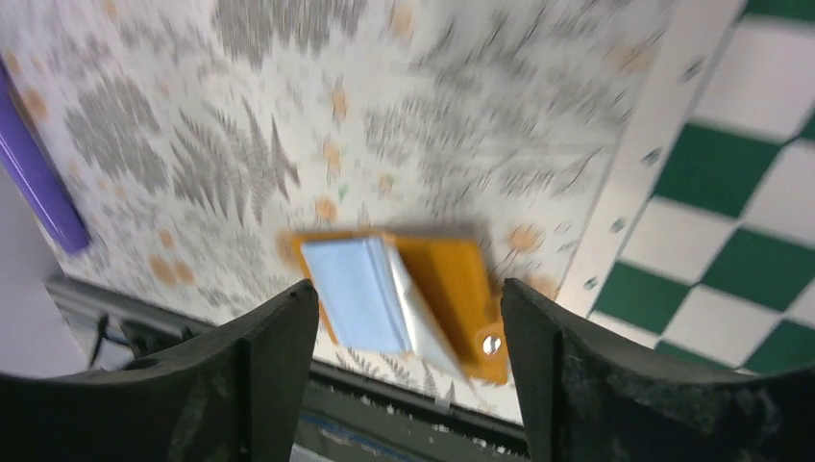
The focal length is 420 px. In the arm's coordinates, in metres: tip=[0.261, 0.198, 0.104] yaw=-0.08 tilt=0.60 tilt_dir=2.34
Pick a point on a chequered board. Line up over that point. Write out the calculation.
Chequered board: pixel (705, 297)
Spot straight below the gripper: (496, 189)
Gap right in the image ≈ 0.110 m
Gap up in the image ≈ -0.037 m
Image right, in the arm's axes = (cos(yaw), sin(yaw)) = (cos(-0.08), sin(-0.08)) = (0.997, -0.080)
Image up, in the arm's axes = (-sin(yaw), cos(yaw)) = (0.080, 0.997)
Move = gap right * image right + gap up * image up = 0.110 * (0.997, -0.080) + (-0.037) * (0.080, 0.997) = (0.107, -0.046) m
Goal = tip + move = (0.261, 0.198) + (0.107, -0.046) = (0.368, 0.152) m
Length of the move = sqrt(0.107^2 + (-0.046)^2) = 0.116 m
Lined up before moving (within 0.02 m)? 0.116 >= 0.02, so no
